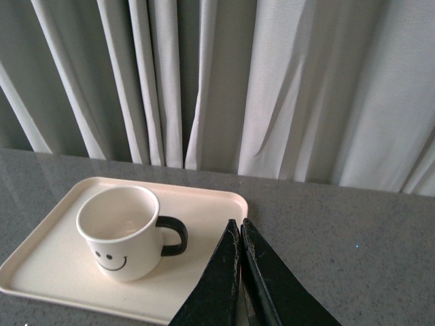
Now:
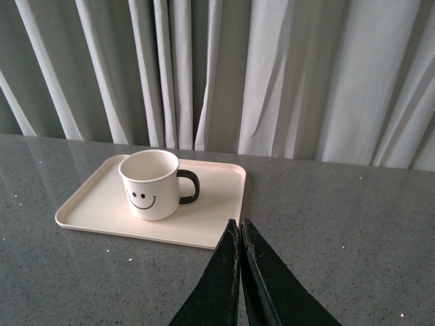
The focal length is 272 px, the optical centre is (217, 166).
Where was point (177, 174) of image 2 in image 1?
[157, 224]
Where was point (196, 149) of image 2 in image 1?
[187, 168]
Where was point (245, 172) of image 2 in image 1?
[247, 203]
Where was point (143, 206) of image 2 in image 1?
[110, 267]
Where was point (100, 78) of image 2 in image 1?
[65, 82]
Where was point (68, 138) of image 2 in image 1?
[35, 149]
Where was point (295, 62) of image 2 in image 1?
[315, 66]
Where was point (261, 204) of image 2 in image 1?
hidden
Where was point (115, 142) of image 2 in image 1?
[90, 157]
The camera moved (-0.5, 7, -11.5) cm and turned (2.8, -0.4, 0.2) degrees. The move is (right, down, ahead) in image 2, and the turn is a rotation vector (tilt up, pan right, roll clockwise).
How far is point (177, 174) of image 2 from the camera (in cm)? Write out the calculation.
In image 1: (157, 224)
Lens distortion: small
Without the rotation = (157, 224) rotated by (-2.8, 0.4, -0.2) degrees = (159, 238)
Parallax in y = 238 − 174 = 64 px
Pixels from centre = 238 − 166 = 72 px
Depth = (focal length × move down − pixels from centre × move ahead) / parallax = (272 × 7 − 72 × (-11.5)) / 64 = (1904 − (-828)) / 64 = 2732 / 64 = 42.7 cm
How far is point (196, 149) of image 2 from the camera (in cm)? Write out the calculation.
In image 1: (187, 168)
Lens distortion: small
Without the rotation = (187, 168) rotated by (-2.8, 0.4, -0.2) degrees = (189, 181)
Parallax in y = 181 − 149 = 32 px
Pixels from centre = 181 − 166 = 15 px
Depth = (focal length × move down − pixels from centre × move ahead) / parallax = (272 × 7 − 15 × (-11.5)) / 32 = (1904 − (-172.5)) / 32 = 2076.5 / 32 = 64.9 cm
